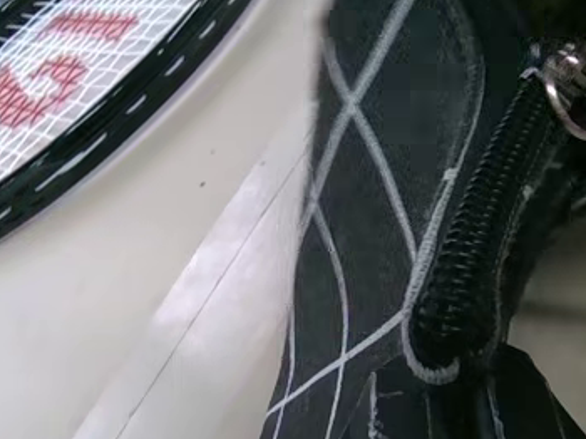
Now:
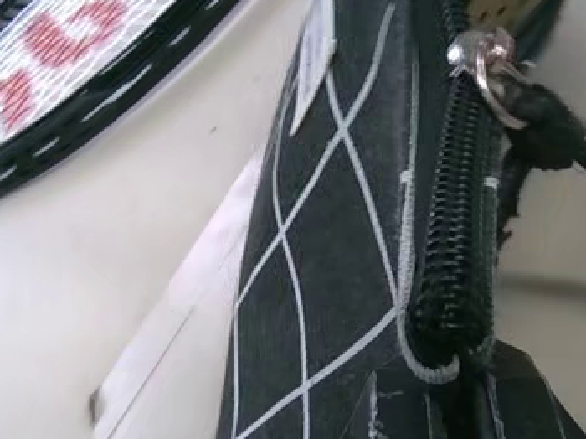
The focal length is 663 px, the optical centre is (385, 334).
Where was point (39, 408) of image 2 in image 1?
out of view
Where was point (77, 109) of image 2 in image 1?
[31, 178]
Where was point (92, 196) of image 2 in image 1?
[42, 273]
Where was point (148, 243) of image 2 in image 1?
[94, 332]
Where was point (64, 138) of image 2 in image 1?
[16, 207]
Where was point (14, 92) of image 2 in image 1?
out of view
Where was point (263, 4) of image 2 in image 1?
[224, 68]
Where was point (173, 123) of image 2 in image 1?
[127, 196]
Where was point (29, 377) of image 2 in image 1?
out of view
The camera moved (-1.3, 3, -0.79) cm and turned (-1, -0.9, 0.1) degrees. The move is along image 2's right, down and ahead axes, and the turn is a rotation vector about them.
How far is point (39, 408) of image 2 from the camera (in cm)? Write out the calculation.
Same point in image 1: out of view, so can't triangulate
Depth by eye ≈ 22.9 cm
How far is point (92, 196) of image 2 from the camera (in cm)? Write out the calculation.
Same point in image 1: (42, 273)
Lens distortion: small
With the camera's turn undone = (42, 273) rotated by (1, 0.9, -0.1) degrees = (54, 262)
Disparity in y = 262 - 196 = 66 px
Pixels from centre = 262 - 334 = -72 px
Depth = (focal length · move down - pixels from centre · move ahead) / disparity = (663 · 3 - (-72) · (-0.79)) / 66 = (1989 - 56.88) / 66 = 1932.12 / 66 = 29.3 cm
